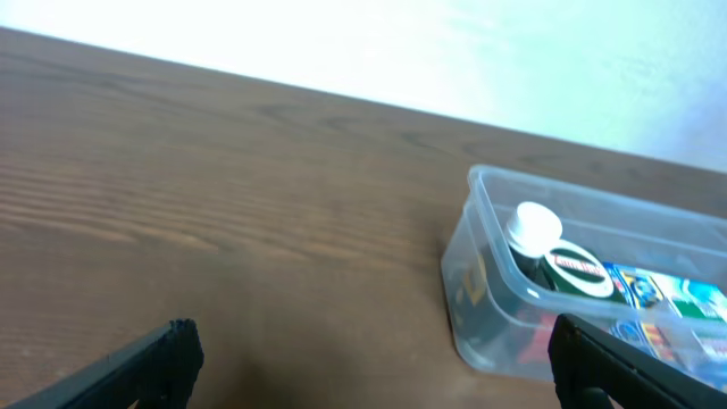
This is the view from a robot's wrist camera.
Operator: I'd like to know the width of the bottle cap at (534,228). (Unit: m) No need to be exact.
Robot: I'd put it at 0.03m.
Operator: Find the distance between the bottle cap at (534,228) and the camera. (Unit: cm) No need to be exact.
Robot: It's roughly 22cm from the lens.
